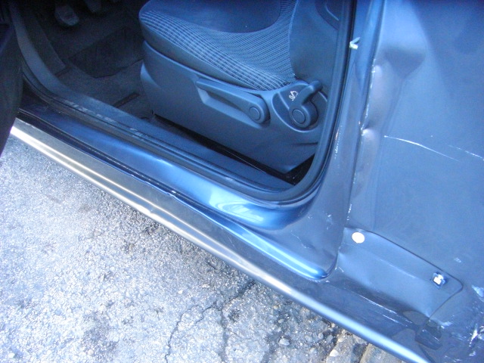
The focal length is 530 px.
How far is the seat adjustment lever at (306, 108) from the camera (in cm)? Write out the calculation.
Edges: (311, 82), (305, 128)
True span ≈ 8.8 cm
Span in pixels = √((311 − 305)² + (128 − 82)²) = 46 px
Depth = focal length × true span ÷ span in pixels = 530 × 8.8 ÷ 46 = 101.4 cm
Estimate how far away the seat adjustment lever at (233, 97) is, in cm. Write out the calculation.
Edges: (200, 79), (269, 118)
True span ≈ 16.7 cm
Span in pixels = √((269 − 200)² + (118 − 79)²) = 79 px
Depth = focal length × true span ÷ span in pixels = 530 × 16.7 ÷ 79 = 112.0 cm
